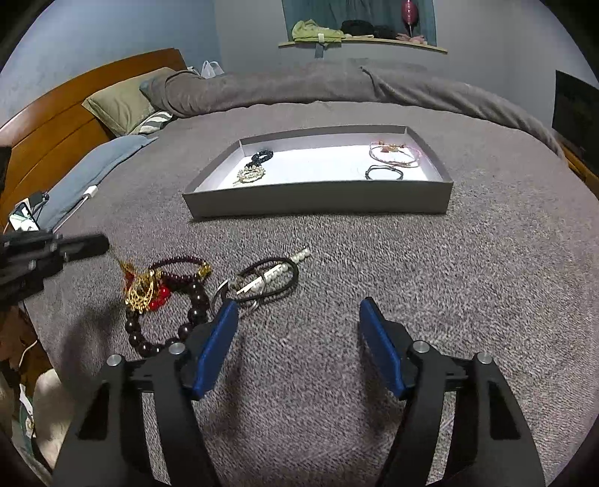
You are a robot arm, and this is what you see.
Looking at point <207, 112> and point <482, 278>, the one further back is point <207, 112>.
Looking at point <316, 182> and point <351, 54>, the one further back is point <351, 54>.
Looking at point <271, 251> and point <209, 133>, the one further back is point <209, 133>.
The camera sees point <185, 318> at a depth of 15.7 cm.
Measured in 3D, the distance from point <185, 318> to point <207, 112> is 96.7 cm.
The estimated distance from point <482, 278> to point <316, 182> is 16.4 cm.
